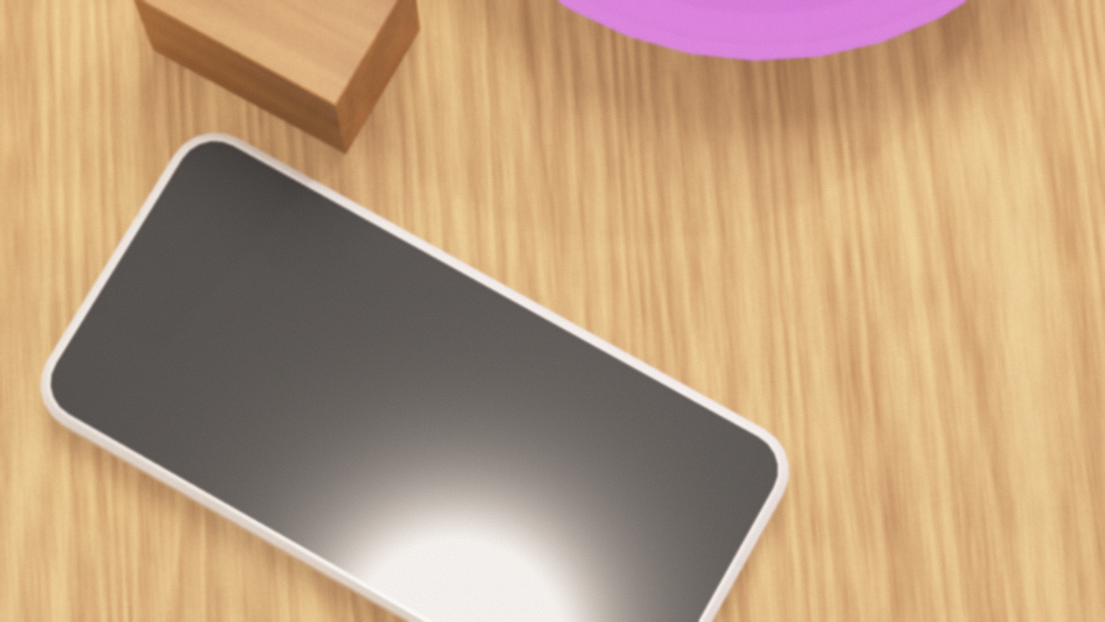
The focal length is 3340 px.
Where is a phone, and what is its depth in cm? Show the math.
Pixel: (402, 411)
Edges: (108, 262), (722, 602)
Size in the image = sqrt((722 - 108)**2 + (602 - 262)**2) = 702 px
Physical size ~ 14.3 cm
Distance from the camera = focal length * physical size / size in the image = 3340 * 14.3 / 702 = 68.0 cm
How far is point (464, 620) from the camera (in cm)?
66.9
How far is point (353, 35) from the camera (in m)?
0.668
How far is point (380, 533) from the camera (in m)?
0.673
